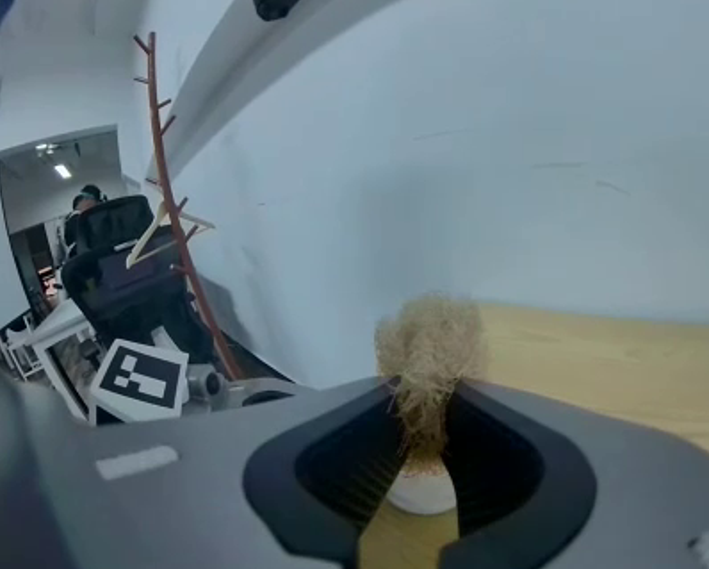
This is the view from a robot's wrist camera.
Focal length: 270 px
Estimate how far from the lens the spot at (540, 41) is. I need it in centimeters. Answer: 21.8cm
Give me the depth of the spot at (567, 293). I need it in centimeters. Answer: 35.0cm
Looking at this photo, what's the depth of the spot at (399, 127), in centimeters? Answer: 44.0cm
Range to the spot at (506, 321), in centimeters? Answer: 39.1cm
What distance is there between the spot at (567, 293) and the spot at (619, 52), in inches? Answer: 14.7in
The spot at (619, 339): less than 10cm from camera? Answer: nope
